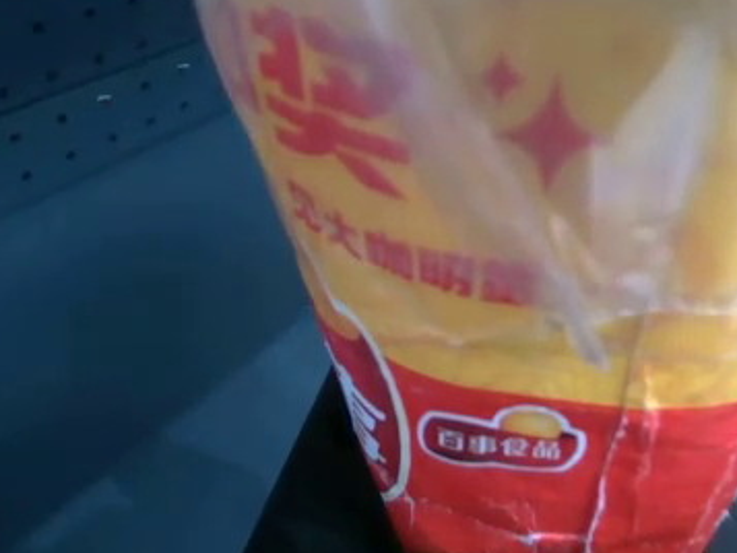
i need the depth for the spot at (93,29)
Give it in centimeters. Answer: It's roughly 35.0 cm from the lens.
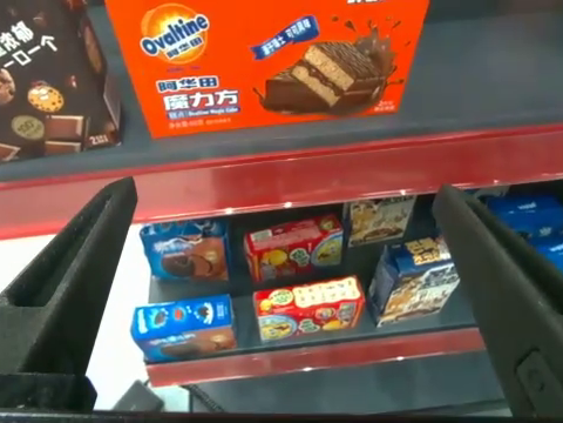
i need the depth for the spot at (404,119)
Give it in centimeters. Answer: It's roughly 26.7 cm from the lens.
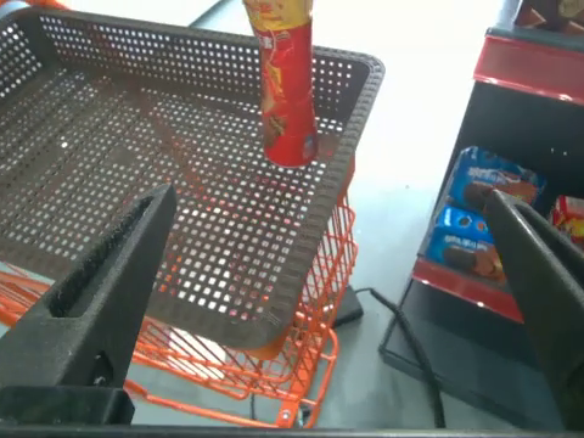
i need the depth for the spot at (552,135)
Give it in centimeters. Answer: It's roughly 66.1 cm from the lens.
